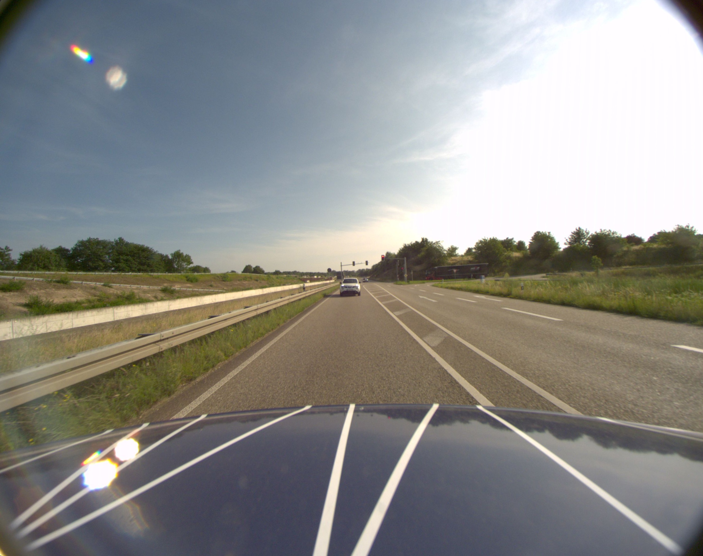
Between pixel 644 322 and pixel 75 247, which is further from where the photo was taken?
pixel 75 247

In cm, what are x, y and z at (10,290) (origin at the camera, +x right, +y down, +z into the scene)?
(-4762, 136, 3439)

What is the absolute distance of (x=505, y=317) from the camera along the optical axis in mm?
9175

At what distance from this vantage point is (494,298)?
56.2ft

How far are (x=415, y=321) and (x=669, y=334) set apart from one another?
21.5 ft

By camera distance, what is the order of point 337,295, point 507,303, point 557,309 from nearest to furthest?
point 557,309, point 507,303, point 337,295

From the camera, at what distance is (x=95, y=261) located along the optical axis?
74468mm

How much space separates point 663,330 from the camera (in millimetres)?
6977

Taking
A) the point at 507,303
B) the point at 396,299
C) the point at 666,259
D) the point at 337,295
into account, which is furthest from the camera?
the point at 666,259

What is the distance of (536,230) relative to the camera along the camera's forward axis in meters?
75.5

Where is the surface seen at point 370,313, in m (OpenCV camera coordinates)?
(0.79, 1.47, 10.98)

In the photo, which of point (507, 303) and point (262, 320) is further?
point (507, 303)

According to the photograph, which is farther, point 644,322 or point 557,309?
point 557,309

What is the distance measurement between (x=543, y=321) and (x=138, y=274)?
293 ft

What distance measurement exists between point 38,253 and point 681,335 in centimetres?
10854

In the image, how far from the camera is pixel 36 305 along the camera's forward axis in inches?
1315

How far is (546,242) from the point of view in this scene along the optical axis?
72.8 metres

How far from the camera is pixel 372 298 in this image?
18689 mm

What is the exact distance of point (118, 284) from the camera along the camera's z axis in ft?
166

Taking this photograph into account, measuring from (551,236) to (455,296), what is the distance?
249 feet

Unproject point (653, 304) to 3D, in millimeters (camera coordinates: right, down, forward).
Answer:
(10580, 843, 8698)

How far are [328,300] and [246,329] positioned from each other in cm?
1120

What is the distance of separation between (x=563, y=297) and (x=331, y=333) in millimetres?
12528
